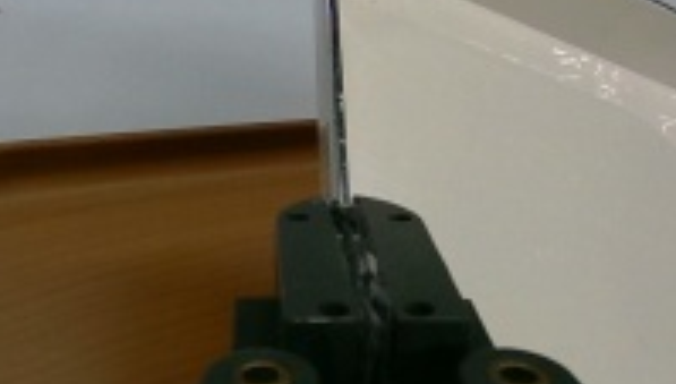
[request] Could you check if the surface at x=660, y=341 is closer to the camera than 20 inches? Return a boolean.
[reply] True
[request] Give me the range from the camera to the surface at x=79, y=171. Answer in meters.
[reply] I'd estimate 0.208 meters.
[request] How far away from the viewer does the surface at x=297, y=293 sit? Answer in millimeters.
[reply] Roughly 83 millimeters.
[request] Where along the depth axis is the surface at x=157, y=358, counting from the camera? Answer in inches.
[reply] Estimated at 7.4 inches.
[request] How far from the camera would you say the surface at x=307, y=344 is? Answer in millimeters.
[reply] It's about 78 millimeters away.
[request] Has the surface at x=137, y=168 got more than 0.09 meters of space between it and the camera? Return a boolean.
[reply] True
